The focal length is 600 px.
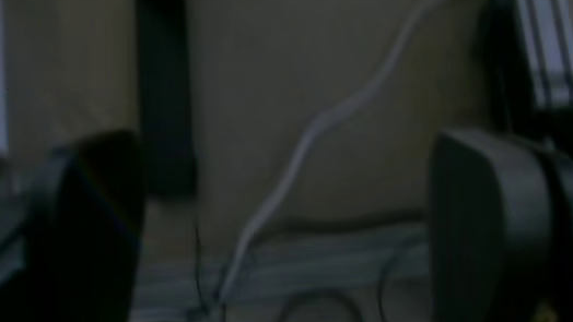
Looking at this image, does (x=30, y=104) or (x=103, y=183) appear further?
(x=30, y=104)

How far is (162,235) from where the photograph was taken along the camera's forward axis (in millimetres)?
910

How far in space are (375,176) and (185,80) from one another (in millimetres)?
326

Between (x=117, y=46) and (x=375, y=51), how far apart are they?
405mm

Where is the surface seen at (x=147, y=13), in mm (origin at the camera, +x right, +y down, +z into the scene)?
(-218, -229, 959)

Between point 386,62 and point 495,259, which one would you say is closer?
point 495,259

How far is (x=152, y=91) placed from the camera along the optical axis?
36.82 inches

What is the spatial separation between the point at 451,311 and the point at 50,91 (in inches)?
38.45

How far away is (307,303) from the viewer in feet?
2.880

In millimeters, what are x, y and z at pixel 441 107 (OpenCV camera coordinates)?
(221, -75, 849)

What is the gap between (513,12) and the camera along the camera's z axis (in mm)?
783

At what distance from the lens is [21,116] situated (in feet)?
3.209

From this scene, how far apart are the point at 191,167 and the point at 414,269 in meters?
0.361

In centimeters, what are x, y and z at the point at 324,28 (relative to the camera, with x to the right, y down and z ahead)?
(5.7, -19.6, 90.8)

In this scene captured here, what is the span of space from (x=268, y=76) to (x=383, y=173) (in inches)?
9.02

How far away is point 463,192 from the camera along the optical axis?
93 mm

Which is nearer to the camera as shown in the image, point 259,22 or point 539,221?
point 539,221

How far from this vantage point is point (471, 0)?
2.837 feet

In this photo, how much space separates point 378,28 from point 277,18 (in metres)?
0.157

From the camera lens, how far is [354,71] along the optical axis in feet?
2.906

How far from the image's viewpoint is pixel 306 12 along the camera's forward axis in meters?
0.919
